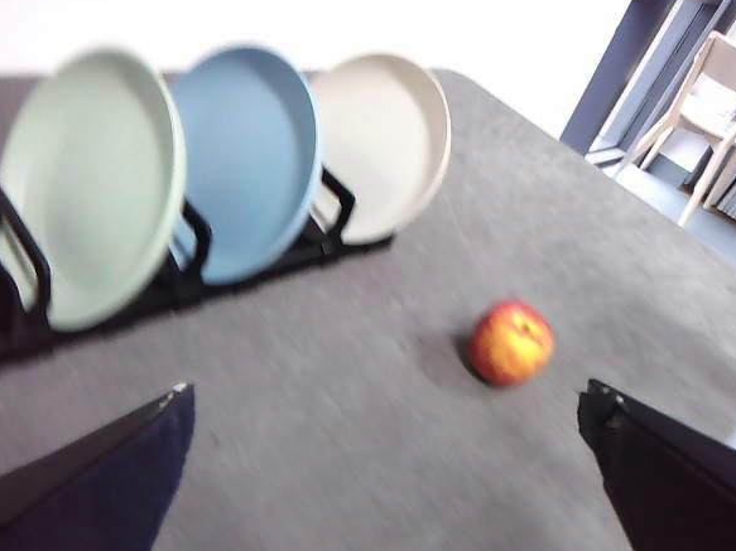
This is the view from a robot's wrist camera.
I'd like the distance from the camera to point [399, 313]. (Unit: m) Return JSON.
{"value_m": 0.569}
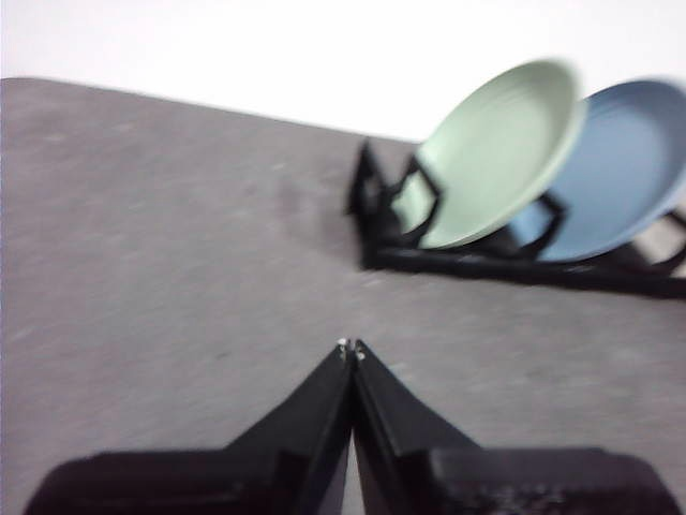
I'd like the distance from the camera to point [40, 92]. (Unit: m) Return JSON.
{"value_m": 0.605}
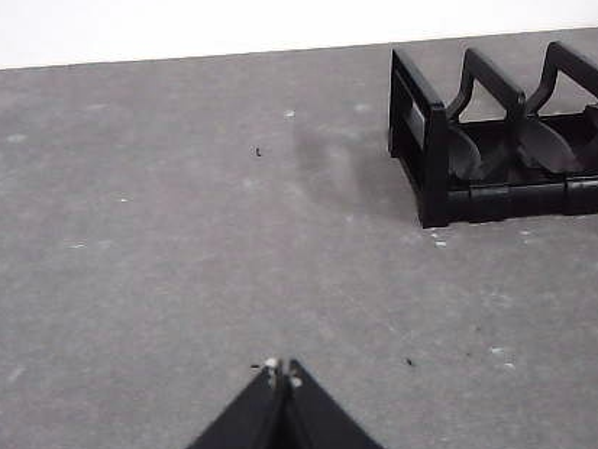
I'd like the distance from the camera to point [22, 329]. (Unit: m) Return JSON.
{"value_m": 0.334}
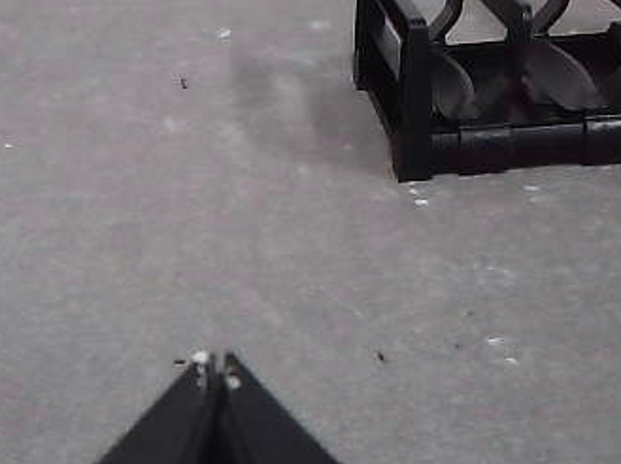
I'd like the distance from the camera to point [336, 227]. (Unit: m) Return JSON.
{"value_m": 0.378}
